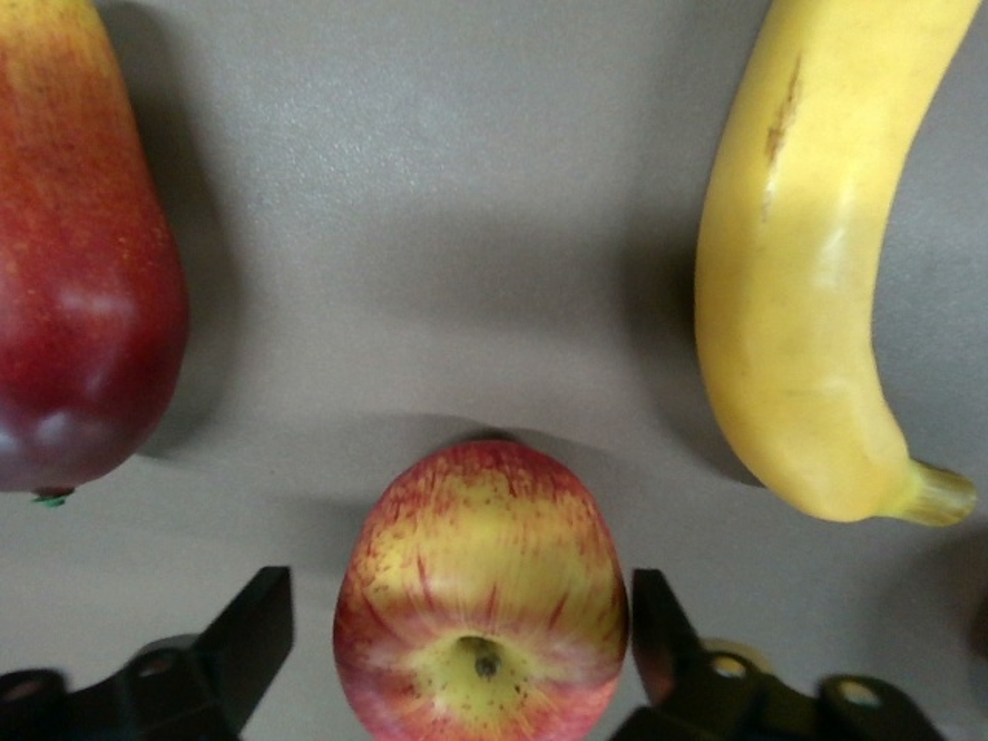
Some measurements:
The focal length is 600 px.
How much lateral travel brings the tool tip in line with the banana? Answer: right: 0.08 meters
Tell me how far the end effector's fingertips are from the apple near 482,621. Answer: about 0.04 meters
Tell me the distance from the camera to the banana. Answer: about 0.12 meters
